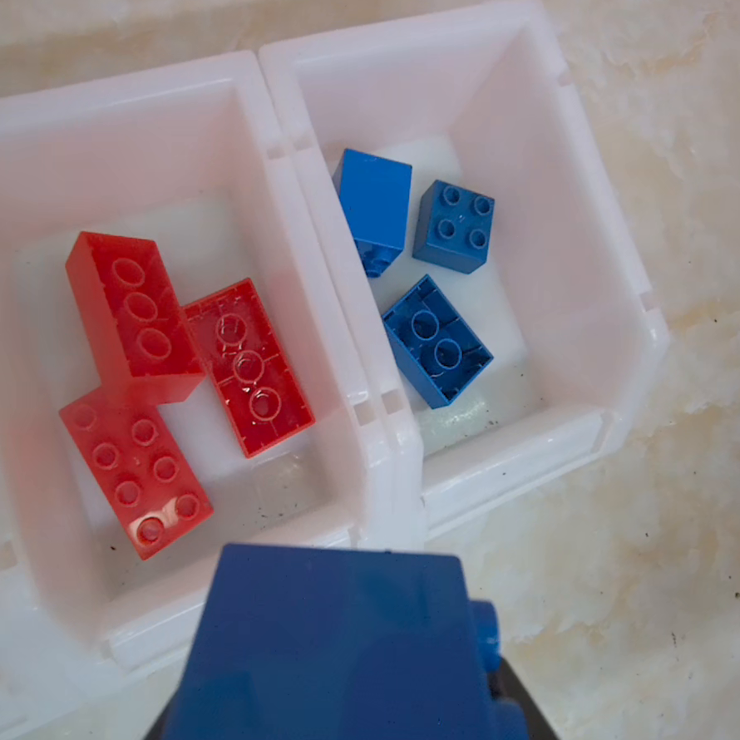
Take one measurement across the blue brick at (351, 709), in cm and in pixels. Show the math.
Real span ≈ 4.4 cm
Edge pixels: (170, 709), (519, 709)
Span in pixels = 519 - 170 = 349 px
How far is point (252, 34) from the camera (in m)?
0.28
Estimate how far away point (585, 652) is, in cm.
27.3
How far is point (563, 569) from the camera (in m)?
0.28
